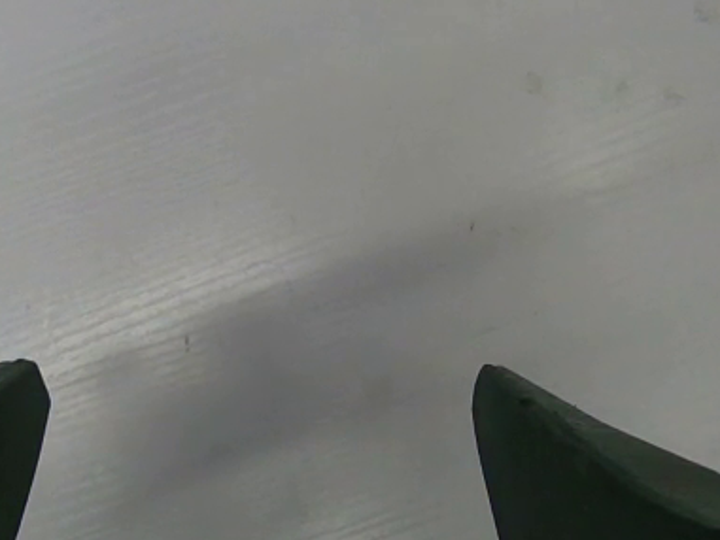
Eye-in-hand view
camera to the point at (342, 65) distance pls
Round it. approx. 9in
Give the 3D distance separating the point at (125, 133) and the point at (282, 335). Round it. approx. 3in
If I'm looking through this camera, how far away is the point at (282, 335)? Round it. approx. 9in
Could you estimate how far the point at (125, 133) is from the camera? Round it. approx. 9in
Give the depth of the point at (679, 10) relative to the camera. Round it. approx. 10in
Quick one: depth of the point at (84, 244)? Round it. approx. 9in
